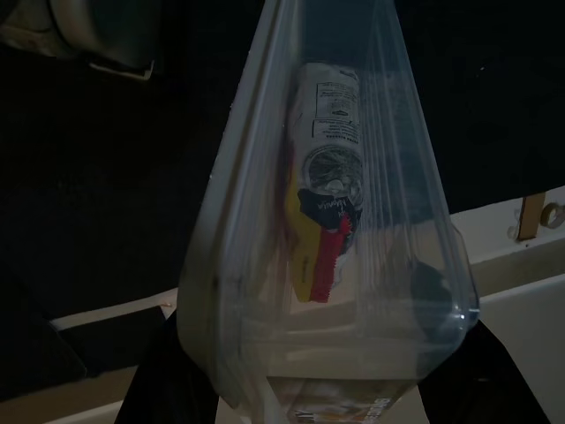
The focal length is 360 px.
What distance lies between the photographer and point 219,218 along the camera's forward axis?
79 mm

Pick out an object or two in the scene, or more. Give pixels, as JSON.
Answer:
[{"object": "clear plastic bag", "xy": [371, 266]}]

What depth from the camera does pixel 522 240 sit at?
0.857 meters

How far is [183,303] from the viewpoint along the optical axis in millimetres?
68

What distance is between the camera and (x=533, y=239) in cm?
85.9
